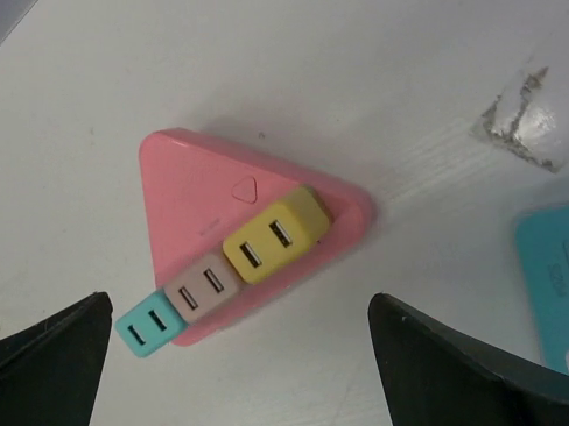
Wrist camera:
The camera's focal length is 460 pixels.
Q: Seen from the camera, does reaching the teal power strip from its left put the hand between the teal plug at 153,324 and the teal power strip?
A: Yes.
Q: Shifting the yellow plug at 295,221 which way, right or left in the camera view, would widen the horizontal gap between it and the teal power strip?
A: Left.
Q: If you pan a magnifier upward starting at the photo's bottom edge, which of the yellow plug at 295,221 or the teal plug at 153,324 does it pass over first?
A: The teal plug.
Q: A person stands in front of the camera, facing it. Which of their hands, left or right, is nearer to the teal plug at 153,324?
A: Right.
